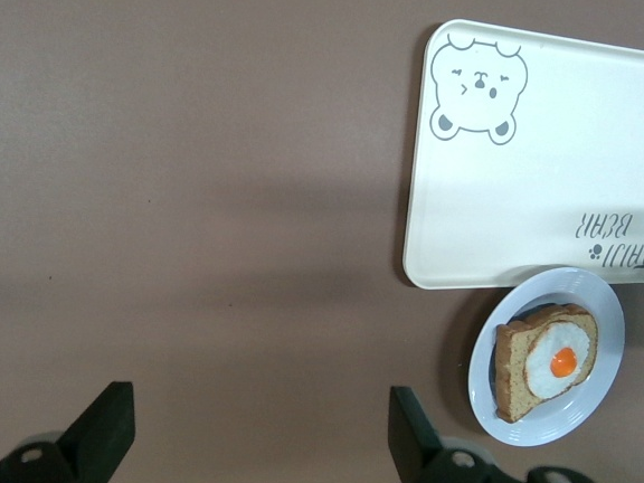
> What's the approach distance from the fingertips to the bread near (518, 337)?
0.291 metres
> How far sideways must you move the gripper to be aligned with the bread?
0.253 metres to the right
